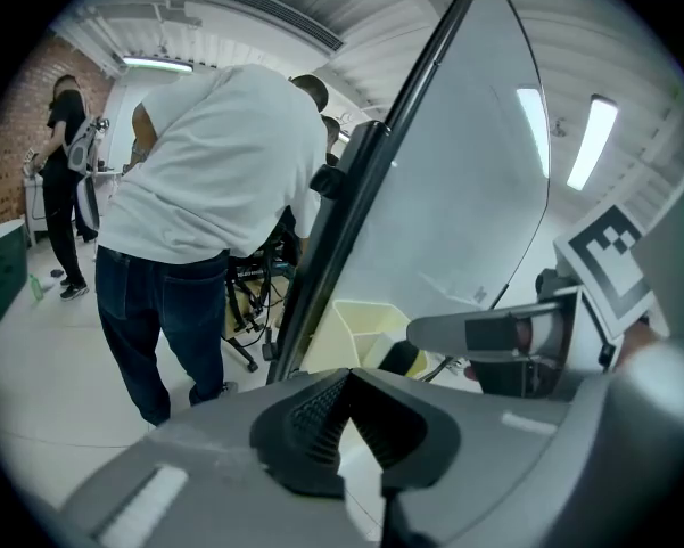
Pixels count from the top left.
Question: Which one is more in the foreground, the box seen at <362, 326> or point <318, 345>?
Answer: point <318, 345>

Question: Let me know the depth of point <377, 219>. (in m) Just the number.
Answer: 0.170

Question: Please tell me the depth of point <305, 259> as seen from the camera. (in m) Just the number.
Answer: 0.160

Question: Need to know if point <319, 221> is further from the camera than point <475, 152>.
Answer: Nope.

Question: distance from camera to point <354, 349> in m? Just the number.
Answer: 0.149

